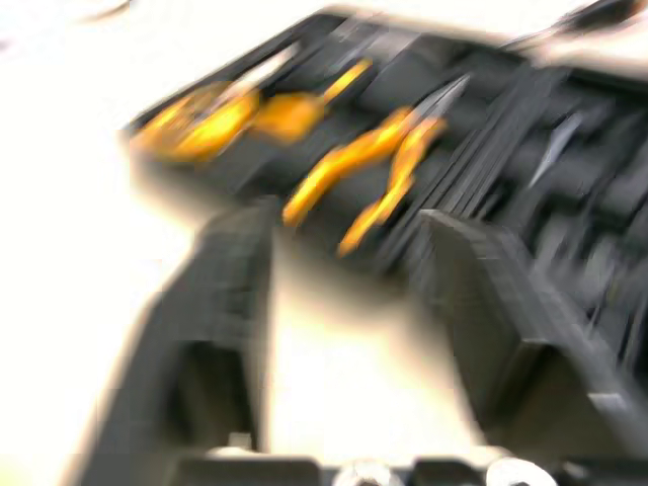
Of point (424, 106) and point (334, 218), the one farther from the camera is point (424, 106).
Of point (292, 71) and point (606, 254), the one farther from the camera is point (292, 71).
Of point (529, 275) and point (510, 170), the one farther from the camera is point (510, 170).
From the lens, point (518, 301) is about 6.4 centimeters away.
